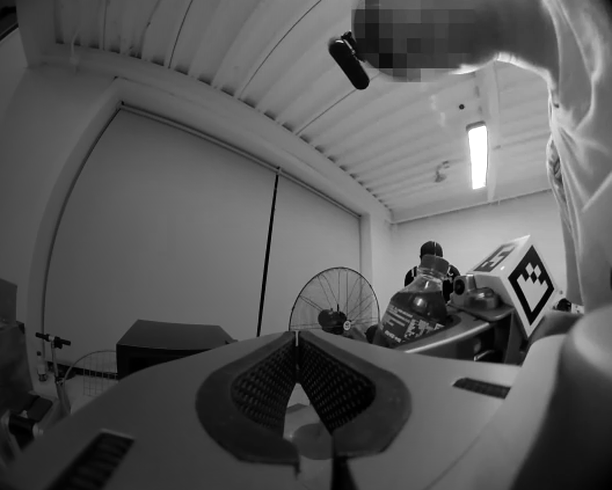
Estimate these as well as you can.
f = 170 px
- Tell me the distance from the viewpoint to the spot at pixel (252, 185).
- 1.65 m
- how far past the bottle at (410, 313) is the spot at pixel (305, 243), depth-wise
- 1.88 m
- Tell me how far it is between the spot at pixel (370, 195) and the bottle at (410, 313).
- 3.04 m
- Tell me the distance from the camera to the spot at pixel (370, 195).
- 2.86 m
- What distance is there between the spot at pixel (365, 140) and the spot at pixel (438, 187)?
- 1.61 m
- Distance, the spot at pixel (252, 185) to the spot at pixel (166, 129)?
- 0.97 m
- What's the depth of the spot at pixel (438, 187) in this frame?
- 2.42 m
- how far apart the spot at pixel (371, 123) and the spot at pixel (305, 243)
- 1.50 m
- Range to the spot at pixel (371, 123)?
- 1.57 m
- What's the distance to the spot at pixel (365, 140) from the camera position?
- 1.81 m
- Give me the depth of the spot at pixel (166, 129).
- 1.11 m
